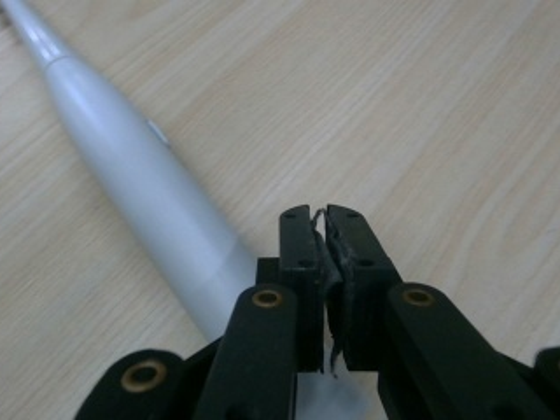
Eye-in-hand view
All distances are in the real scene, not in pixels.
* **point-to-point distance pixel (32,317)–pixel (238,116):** 97 millimetres
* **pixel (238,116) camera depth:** 147 millimetres
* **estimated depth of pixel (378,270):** 74 millimetres
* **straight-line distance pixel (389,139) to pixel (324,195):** 34 millimetres
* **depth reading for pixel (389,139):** 142 millimetres
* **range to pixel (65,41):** 163 millimetres
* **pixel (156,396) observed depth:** 53 millimetres
